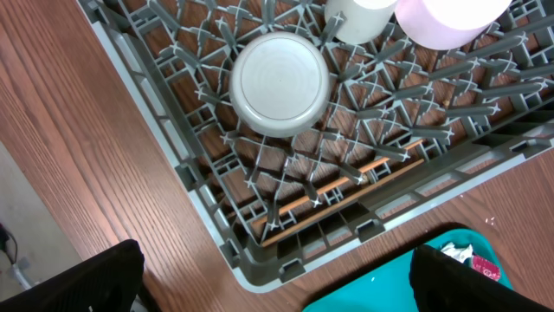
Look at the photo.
Input: camera to the surface at (79, 152) distance pls
a: 20 centimeters
b: 39 centimeters
Output: b: 39 centimeters
Input: What is the depth value of the surface at (280, 156)?
a: 168 centimeters
b: 38 centimeters
c: 80 centimeters
Output: b: 38 centimeters
Input: quick check: the surface at (112, 74) or the surface at (176, 147) closer to cam?
a: the surface at (176, 147)
b: the surface at (112, 74)
Output: a: the surface at (176, 147)
Input: Camera distance of the surface at (391, 35)?
a: 35 centimeters
b: 14 centimeters
c: 22 centimeters
Output: a: 35 centimeters
Input: Is the surface at (314, 157) less than 19 centimeters out from the lens?
a: No
b: Yes
Output: a: No
Input: What's the distance to the surface at (86, 155) from the camera position?
a: 39 centimeters
b: 72 centimeters
Output: a: 39 centimeters
